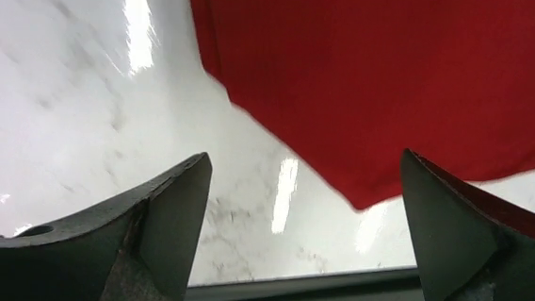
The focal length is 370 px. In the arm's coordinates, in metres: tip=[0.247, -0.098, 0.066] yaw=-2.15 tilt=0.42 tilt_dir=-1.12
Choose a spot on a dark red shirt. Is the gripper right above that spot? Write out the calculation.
Dark red shirt: pixel (397, 29)
Spot straight below the gripper: (279, 98)
Offset right in the image ≈ 0.062 m
Offset up in the image ≈ 0.035 m
Image right, in the arm's axes = (cos(yaw), sin(yaw)) = (cos(-2.15), sin(-2.15)) = (-0.547, -0.837)
Image up, in the arm's axes = (-sin(yaw), cos(yaw)) = (0.837, -0.547)
Move = offset right × image right + offset up × image up = 0.062 × (-0.547, -0.837) + 0.035 × (0.837, -0.547) = (-0.005, -0.071) m
Goal = tip + move = (0.247, -0.098) + (-0.005, -0.071) = (0.242, -0.169) m
Length of the move = √((-0.005)² + (-0.071)²) = 0.071 m
Lined up (within 0.02 m)? 0.071 ≥ 0.02, so no
